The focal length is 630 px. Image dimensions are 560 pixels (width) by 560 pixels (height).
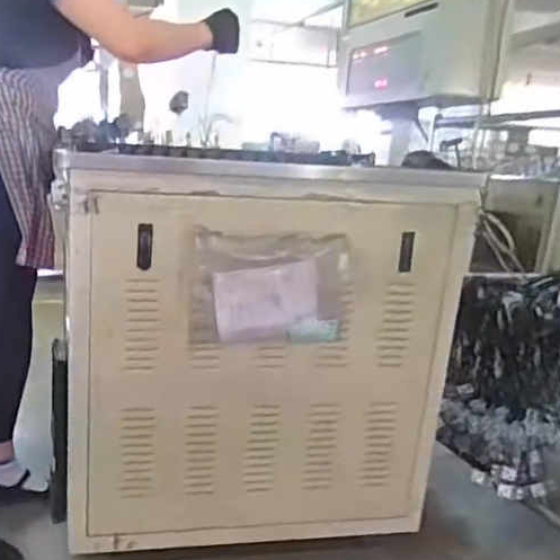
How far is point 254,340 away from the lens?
1.27 meters

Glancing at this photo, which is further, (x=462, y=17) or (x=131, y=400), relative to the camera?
(x=462, y=17)

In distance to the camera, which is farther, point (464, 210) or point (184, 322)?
point (464, 210)

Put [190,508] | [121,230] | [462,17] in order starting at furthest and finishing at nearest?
1. [462,17]
2. [190,508]
3. [121,230]

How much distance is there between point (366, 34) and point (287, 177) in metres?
0.74

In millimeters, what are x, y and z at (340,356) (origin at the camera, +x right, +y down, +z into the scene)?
(115, 158, 1300)

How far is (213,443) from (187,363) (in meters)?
0.18

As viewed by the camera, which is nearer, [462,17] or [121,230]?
[121,230]

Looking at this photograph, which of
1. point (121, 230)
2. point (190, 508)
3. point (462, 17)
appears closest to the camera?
point (121, 230)

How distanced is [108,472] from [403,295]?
70.9 cm

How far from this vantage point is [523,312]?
1.64m

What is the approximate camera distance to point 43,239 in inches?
51.49

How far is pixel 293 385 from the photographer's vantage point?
130.7cm

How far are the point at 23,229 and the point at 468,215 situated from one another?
36.04 inches

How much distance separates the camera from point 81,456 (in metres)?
1.21

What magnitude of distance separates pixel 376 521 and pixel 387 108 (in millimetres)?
1053

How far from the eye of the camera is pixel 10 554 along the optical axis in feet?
4.21

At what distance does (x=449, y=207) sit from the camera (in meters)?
1.35

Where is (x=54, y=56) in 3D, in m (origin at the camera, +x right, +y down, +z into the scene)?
(-0.492, -0.482, 1.351)

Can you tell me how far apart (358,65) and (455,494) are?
3.841ft

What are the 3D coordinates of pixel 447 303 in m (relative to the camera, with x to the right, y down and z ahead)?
(0.343, 0.055, 1.407)

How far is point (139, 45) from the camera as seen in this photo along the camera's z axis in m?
1.22

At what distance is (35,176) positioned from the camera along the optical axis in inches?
50.52
